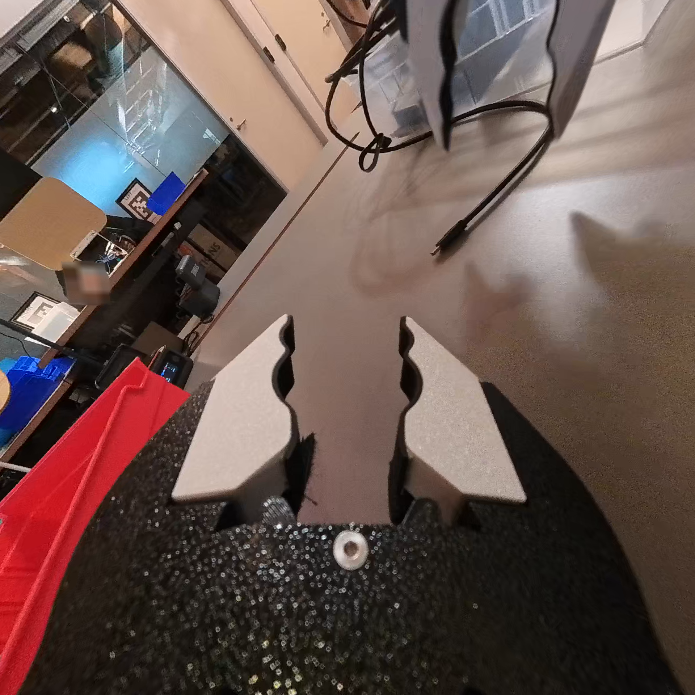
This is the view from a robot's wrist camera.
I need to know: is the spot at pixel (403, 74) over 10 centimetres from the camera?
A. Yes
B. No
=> A
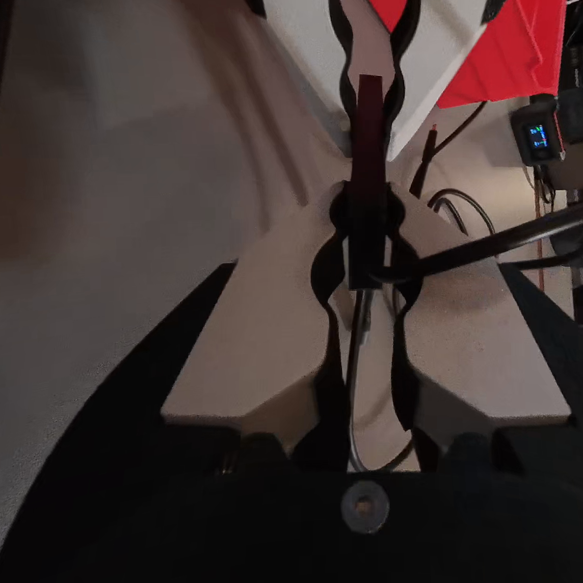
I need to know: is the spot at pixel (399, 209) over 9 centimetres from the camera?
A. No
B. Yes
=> B
